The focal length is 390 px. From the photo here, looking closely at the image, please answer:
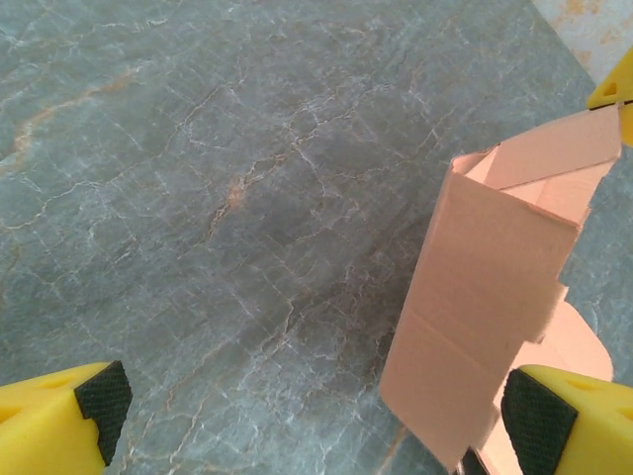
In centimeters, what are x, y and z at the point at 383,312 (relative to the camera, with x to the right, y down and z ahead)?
(4.5, 4.7, 24.6)

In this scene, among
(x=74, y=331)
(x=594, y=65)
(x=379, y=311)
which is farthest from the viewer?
(x=594, y=65)

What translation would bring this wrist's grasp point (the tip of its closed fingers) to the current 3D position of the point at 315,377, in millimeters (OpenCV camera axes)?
(1, 41, 118)

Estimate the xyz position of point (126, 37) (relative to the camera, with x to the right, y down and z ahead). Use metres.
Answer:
(-0.122, -0.132, 0.254)

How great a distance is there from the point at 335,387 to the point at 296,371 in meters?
0.025

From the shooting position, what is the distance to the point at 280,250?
235mm

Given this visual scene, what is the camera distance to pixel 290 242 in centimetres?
24.0

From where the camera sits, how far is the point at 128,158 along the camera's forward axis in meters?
0.220

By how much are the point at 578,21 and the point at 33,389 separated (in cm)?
75.4

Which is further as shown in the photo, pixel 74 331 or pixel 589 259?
pixel 589 259

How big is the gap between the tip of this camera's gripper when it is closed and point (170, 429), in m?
0.118

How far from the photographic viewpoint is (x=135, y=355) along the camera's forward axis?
0.183 m

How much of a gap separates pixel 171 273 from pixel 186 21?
19.3cm

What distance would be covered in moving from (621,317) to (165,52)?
16.87 inches

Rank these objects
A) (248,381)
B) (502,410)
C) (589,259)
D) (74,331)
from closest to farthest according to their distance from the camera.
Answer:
1. (502,410)
2. (74,331)
3. (248,381)
4. (589,259)

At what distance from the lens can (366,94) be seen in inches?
12.85

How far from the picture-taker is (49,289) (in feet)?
0.588

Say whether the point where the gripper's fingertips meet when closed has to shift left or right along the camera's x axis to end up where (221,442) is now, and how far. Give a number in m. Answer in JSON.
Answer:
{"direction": "left", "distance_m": 0.044}

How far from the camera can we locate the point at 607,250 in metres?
0.376

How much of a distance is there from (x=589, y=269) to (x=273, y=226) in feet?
0.985

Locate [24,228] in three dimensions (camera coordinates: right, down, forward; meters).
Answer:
(-0.138, -0.005, 0.185)

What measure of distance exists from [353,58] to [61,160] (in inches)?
9.66

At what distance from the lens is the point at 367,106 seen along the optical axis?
12.64 inches

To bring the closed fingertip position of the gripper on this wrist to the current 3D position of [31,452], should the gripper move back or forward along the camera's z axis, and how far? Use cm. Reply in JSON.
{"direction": "back", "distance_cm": 3.0}

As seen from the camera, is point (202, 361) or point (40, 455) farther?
point (202, 361)

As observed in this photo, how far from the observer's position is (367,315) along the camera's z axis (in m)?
0.241

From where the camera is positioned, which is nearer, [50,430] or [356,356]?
[50,430]
